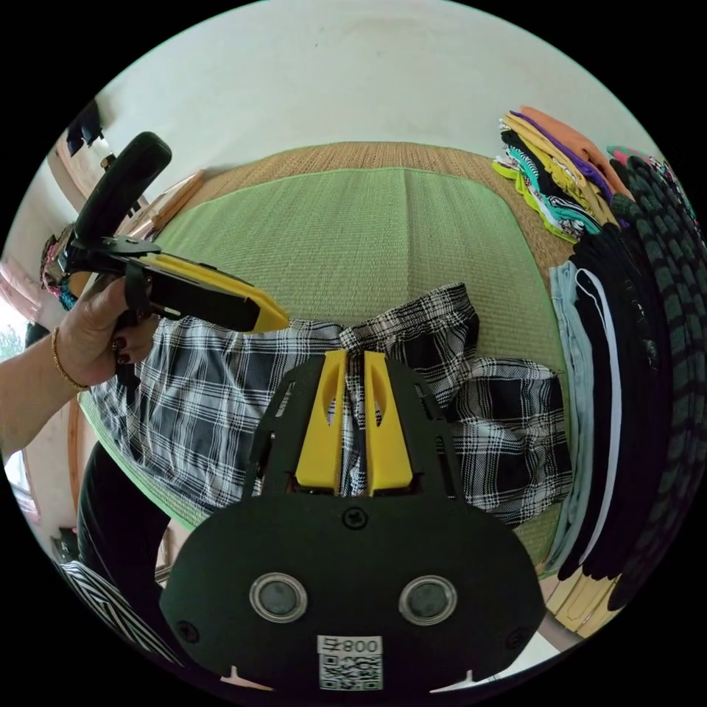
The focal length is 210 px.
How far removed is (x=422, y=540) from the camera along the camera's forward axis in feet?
0.129

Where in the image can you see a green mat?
[353,228]

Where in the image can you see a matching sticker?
(349, 661)

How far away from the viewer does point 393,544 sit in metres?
0.039
